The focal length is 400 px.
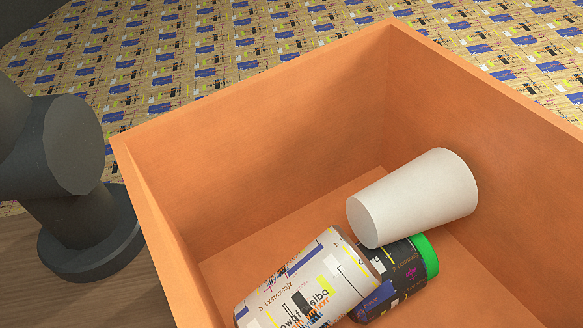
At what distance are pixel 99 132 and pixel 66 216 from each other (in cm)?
9.9

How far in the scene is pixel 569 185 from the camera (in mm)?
306

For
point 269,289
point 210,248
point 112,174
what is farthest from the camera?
point 112,174

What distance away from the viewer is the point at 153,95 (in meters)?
1.951

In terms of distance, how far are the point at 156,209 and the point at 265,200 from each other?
0.596ft

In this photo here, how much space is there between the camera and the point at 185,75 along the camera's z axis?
6.679 feet

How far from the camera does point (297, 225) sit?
20.46 inches

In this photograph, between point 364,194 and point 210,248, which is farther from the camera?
point 210,248

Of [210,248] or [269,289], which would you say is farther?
[210,248]

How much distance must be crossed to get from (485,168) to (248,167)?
9.25 inches

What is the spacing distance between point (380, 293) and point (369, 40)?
0.249 metres

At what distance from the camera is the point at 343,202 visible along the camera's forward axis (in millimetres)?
535

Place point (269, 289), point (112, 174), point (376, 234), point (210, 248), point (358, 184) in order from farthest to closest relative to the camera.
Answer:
point (112, 174) → point (358, 184) → point (210, 248) → point (376, 234) → point (269, 289)

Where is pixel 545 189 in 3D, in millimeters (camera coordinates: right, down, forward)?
(206, 20, 328)

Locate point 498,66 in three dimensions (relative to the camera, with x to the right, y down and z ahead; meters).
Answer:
(0.917, -0.432, 1.797)

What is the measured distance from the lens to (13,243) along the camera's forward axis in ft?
1.830

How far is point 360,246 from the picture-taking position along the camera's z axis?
41.2cm

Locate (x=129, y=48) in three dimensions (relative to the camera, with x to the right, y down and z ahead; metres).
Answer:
(-0.912, -0.649, 2.274)

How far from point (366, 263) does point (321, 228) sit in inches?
7.30

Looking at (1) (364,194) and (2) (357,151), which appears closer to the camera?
(1) (364,194)

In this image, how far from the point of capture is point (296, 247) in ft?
1.636

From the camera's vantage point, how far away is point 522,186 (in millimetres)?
349

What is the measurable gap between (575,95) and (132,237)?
5.837 ft
